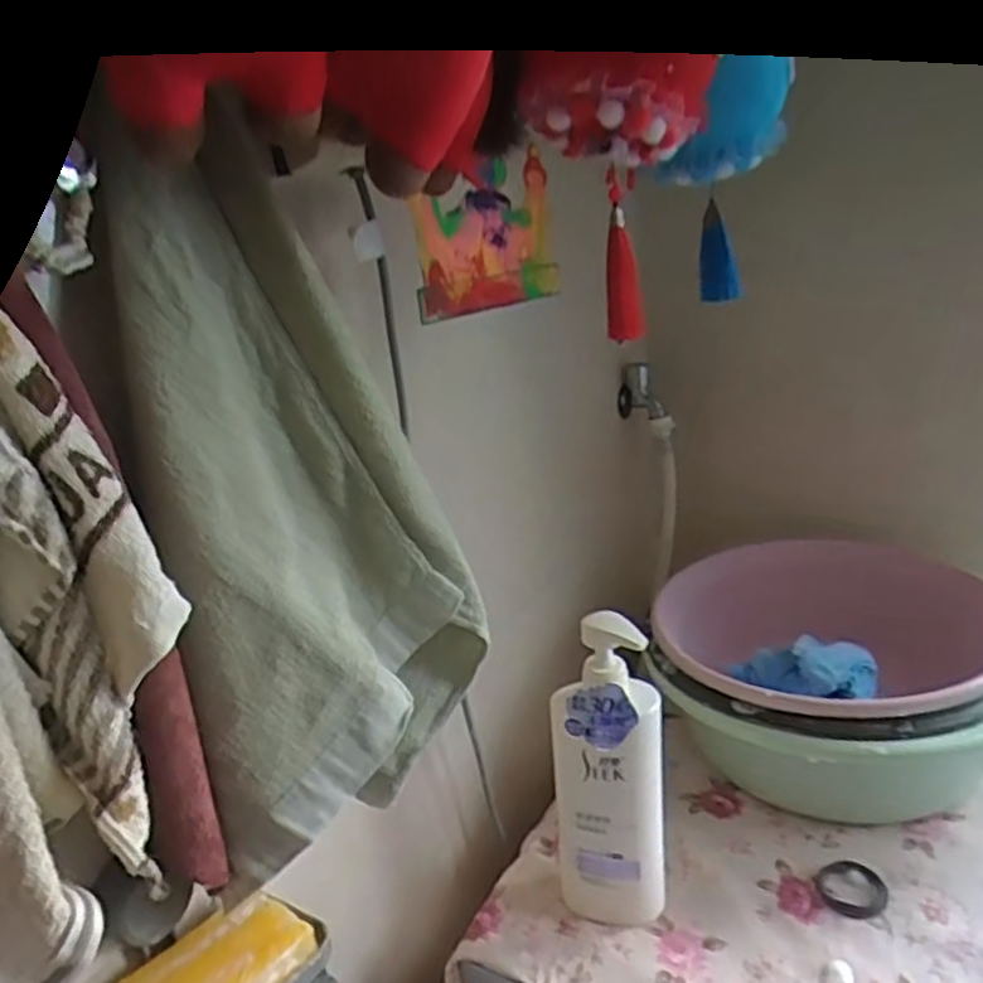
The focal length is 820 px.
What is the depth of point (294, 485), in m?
0.418
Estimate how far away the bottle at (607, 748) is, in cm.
66.5
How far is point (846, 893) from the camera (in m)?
0.691
